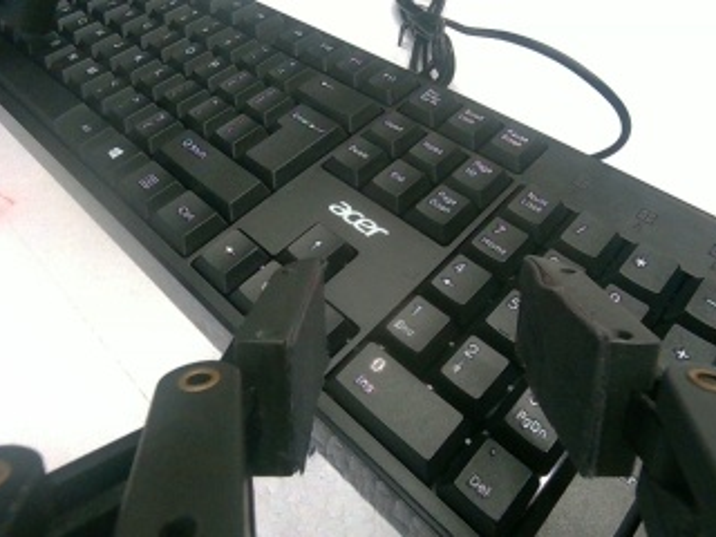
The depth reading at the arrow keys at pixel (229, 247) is 15.4cm.
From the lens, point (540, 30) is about 25.6cm away.
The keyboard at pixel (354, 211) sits 16.1cm from the camera.
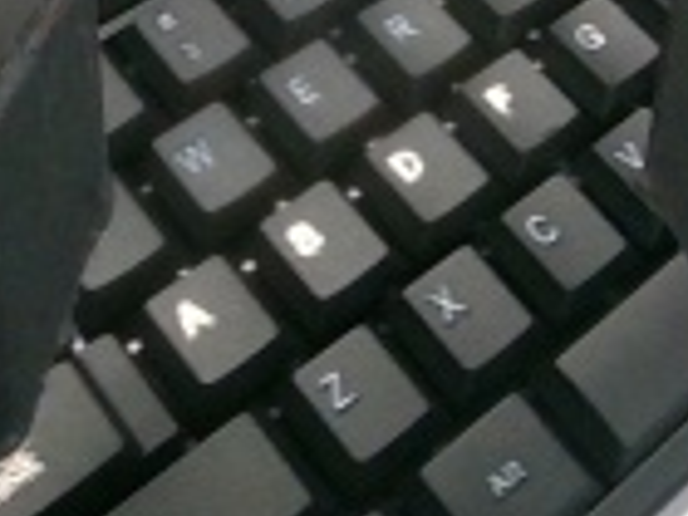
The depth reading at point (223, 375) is 13.7cm.
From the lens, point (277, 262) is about 14.5cm away.
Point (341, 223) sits 14.7cm from the camera.
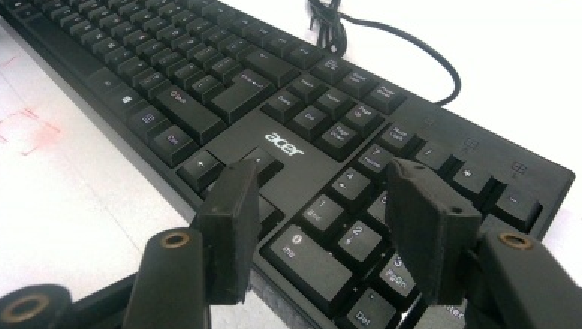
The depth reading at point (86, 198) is 17.0cm.
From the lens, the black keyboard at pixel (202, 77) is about 19.8cm away.
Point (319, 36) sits 24.9cm from the camera.
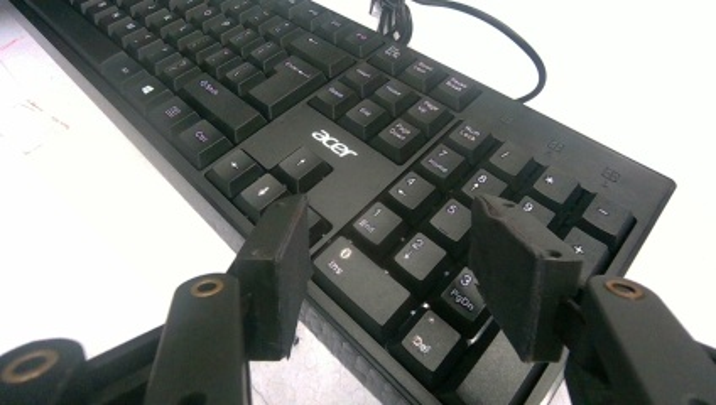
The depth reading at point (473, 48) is 22.4cm.
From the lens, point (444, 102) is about 16.6cm away.
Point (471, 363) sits 10.4cm from the camera.
